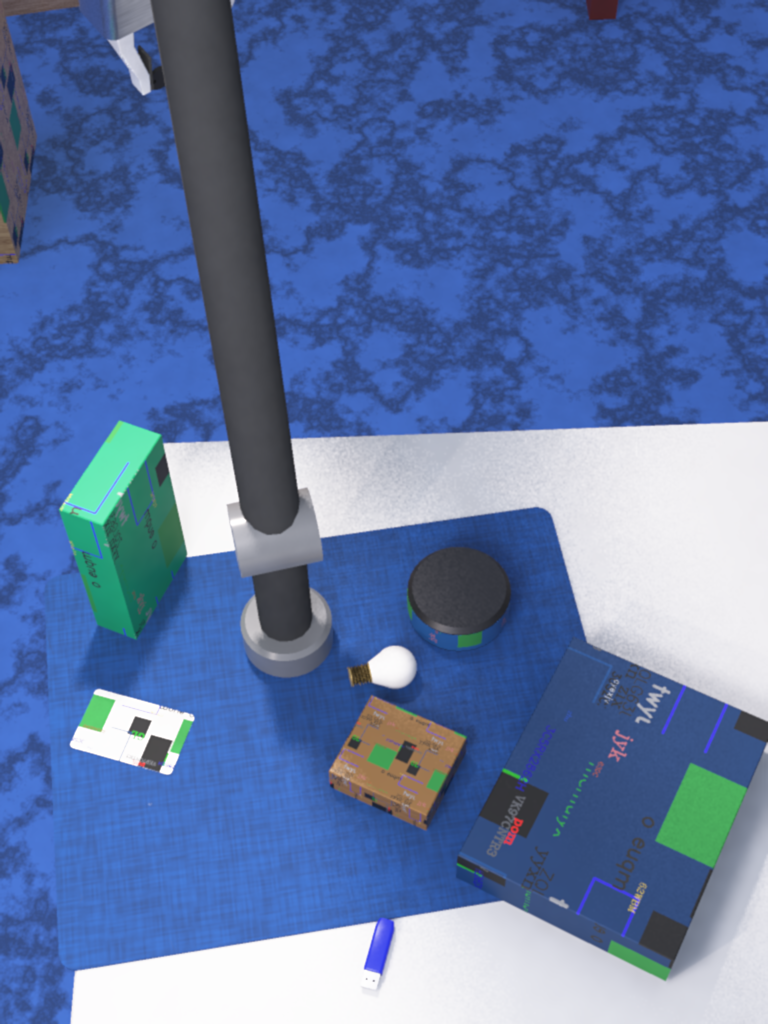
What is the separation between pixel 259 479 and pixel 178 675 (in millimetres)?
251

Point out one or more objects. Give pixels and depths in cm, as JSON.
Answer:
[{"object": "box", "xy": [125, 529], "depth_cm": 115.3}]

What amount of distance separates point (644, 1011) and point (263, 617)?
0.407 metres

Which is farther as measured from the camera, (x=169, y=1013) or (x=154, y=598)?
(x=154, y=598)

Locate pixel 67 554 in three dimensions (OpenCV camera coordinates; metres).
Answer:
(-0.512, 0.069, 2.439)

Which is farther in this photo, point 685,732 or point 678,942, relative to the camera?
point 685,732

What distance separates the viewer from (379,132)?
301.1cm

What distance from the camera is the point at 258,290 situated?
0.946 meters

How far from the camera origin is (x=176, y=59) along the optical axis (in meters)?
0.831

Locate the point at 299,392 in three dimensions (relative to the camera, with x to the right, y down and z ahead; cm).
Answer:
(-14.7, -20.8, 262.7)

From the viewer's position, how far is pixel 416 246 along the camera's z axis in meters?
2.827

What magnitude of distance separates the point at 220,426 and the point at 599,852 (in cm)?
160.8

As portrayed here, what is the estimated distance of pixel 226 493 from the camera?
1.336 meters

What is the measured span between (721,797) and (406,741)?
23.9 cm

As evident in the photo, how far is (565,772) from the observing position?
1126mm

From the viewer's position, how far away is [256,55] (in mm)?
3155

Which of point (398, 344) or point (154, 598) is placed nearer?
point (154, 598)

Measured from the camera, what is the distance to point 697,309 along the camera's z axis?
272.5cm
